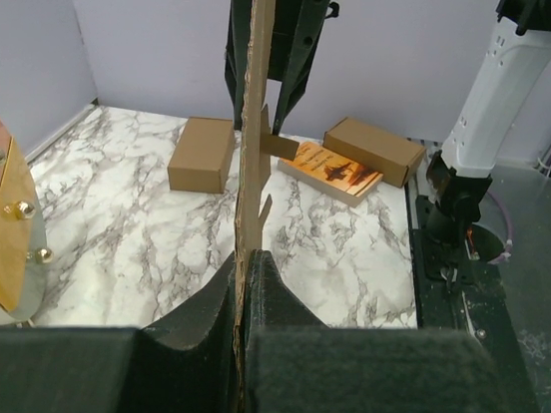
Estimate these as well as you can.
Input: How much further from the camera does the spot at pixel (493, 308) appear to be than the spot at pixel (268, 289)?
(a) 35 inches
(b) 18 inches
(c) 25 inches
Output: b
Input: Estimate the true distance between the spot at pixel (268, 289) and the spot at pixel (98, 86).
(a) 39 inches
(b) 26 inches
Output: a
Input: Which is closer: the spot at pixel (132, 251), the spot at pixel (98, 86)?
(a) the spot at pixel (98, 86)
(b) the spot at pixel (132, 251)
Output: b
